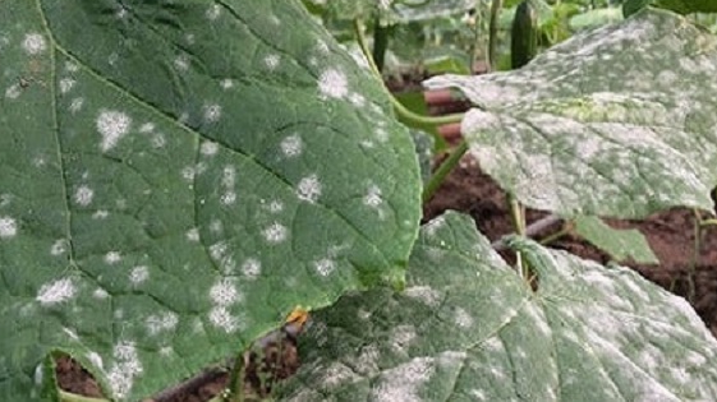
1. Where along the depth axis is the leaf stem at <394, 100>, counting from the camera, in meters? Answer in JSON.
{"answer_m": 1.26}
